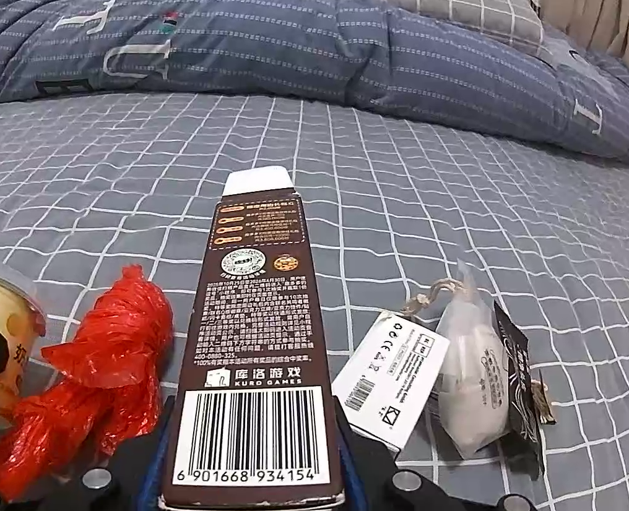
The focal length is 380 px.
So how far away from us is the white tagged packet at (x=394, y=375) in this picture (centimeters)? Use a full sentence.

Measured from the camera, the white tagged packet at (x=394, y=375) is 15.8 centimetres away.

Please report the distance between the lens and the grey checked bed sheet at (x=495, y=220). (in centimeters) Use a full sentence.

The photo places the grey checked bed sheet at (x=495, y=220) at a depth of 43.4 centimetres.

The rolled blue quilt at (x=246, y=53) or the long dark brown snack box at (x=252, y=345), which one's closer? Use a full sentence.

Comparing the long dark brown snack box at (x=252, y=345) with the rolled blue quilt at (x=246, y=53), the nearer to the camera is the long dark brown snack box.

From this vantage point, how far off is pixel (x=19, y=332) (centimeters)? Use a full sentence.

The camera sees pixel (x=19, y=332) at a depth of 14.1 centimetres.

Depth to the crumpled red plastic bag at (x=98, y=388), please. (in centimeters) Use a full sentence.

The crumpled red plastic bag at (x=98, y=388) sits 14.3 centimetres from the camera.

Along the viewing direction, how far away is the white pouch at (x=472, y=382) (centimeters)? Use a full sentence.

From the lens, the white pouch at (x=472, y=382) is about 18.1 centimetres away.

